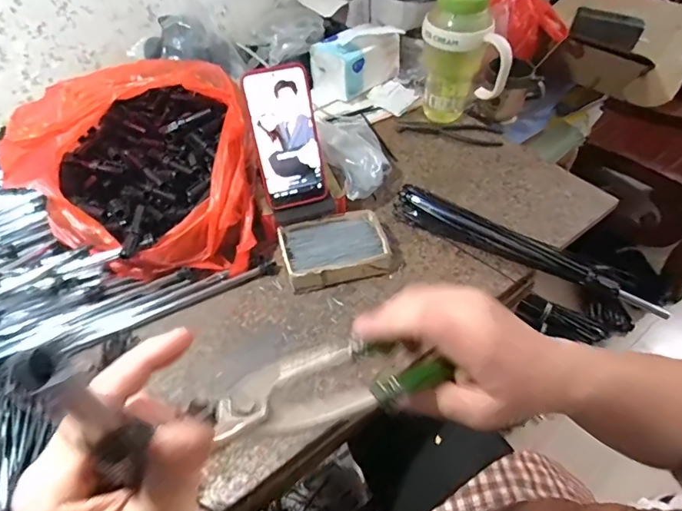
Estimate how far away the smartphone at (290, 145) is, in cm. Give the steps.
Edges: (272, 67), (302, 206)
Physical size across the view ≈ 17.2 cm
Apparent size = √((302 − 272)² + (206 − 67)²) = 142 px
Focal length ≈ 440 px
Depth = focal length × physical size ÷ apparent size = 440 × 17.2 ÷ 142 = 53.3 cm
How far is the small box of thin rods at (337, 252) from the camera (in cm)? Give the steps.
Edges: (283, 261), (387, 237)
Physical size across the view ≈ 13.7 cm
Apparent size = √((387 − 283)² + (261 − 237)²) = 107 px
Depth = focal length × physical size ÷ apparent size = 440 × 13.7 ÷ 107 = 56.3 cm
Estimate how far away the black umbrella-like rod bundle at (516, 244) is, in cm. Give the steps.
Edges: (396, 197), (670, 315)
Physical size across the view ≈ 38.5 cm
Apparent size = √((670 − 396)² + (315 − 197)²) = 298 px
Depth = focal length × physical size ÷ apparent size = 440 × 38.5 ÷ 298 = 56.8 cm
